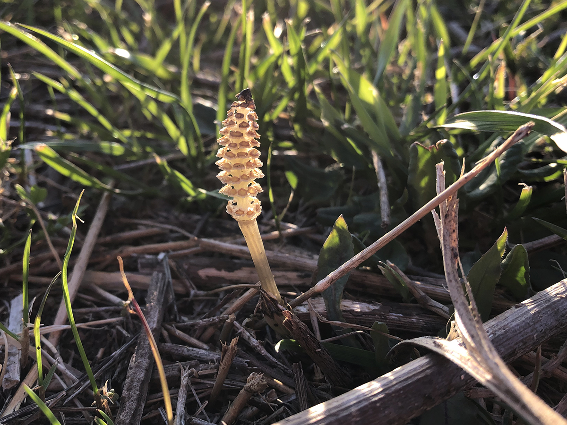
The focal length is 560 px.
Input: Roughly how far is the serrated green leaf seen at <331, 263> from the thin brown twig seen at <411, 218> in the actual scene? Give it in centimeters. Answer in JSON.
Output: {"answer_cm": 4.7}
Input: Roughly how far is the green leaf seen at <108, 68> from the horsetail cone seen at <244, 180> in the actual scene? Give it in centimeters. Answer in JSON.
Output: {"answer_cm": 11.0}
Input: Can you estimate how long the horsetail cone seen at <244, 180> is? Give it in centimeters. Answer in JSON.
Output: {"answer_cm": 7.2}
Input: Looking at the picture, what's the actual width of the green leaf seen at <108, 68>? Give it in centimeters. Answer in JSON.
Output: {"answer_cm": 0.5}
